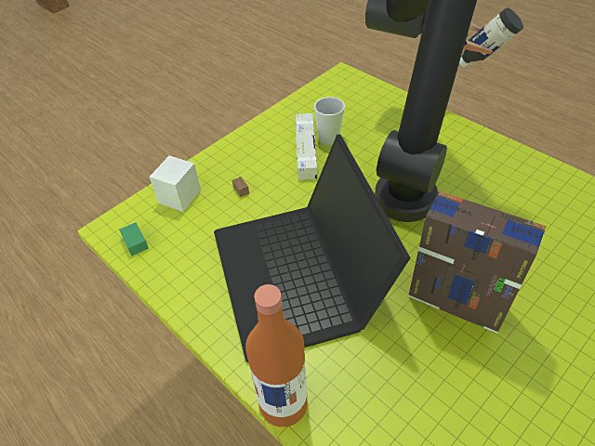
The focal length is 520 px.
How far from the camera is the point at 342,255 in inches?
36.52

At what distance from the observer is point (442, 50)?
850 mm

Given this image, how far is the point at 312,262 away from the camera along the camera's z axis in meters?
0.969

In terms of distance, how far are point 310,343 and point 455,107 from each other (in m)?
1.776

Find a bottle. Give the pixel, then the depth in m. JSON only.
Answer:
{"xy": [493, 35], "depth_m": 1.229}

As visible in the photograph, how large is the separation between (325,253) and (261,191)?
0.225 m

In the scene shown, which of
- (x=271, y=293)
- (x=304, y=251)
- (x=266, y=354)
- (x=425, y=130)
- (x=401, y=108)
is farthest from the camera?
(x=401, y=108)

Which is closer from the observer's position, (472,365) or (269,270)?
(472,365)

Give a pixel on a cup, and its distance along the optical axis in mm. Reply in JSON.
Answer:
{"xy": [328, 121], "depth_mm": 1150}

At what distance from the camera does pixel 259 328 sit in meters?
0.621

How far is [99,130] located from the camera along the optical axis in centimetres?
233.3

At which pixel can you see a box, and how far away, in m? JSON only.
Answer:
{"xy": [473, 259], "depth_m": 0.780}

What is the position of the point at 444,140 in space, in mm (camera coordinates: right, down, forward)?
(340, -190, 1204)

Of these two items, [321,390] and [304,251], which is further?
[304,251]

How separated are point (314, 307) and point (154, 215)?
0.412 meters

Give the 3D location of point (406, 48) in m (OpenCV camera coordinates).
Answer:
(0.561, -0.897, 2.677)

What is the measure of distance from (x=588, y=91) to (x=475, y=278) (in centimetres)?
199.0

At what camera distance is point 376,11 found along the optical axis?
3.484 ft

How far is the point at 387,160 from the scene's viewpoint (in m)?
0.973

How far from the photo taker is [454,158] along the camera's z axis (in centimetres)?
116.3
